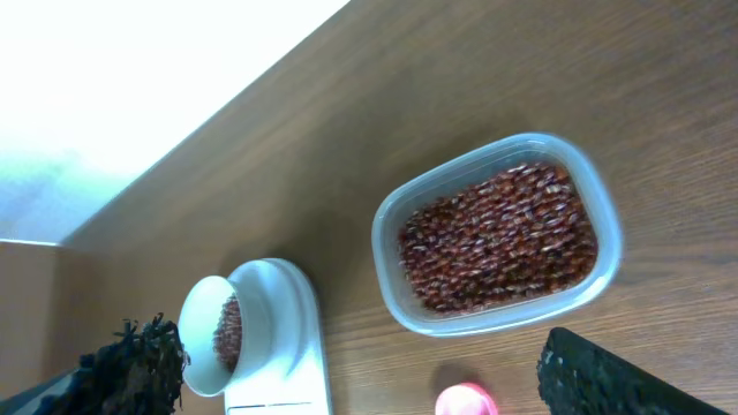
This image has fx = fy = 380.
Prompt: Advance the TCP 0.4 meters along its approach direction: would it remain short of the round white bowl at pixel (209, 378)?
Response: No

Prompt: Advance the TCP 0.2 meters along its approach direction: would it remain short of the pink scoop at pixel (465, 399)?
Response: No

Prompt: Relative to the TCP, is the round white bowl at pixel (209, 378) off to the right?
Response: No

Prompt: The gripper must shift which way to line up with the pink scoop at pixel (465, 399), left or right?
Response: Right!

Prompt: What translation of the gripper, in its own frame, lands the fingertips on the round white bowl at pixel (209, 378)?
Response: Left: 0.170 meters, down: 0.263 meters, forward: 0.214 meters

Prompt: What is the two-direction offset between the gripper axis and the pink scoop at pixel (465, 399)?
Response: Right: 0.080 meters, down: 0.198 meters

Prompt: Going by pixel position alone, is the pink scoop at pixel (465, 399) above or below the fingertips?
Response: Below

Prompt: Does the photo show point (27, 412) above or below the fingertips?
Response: Below

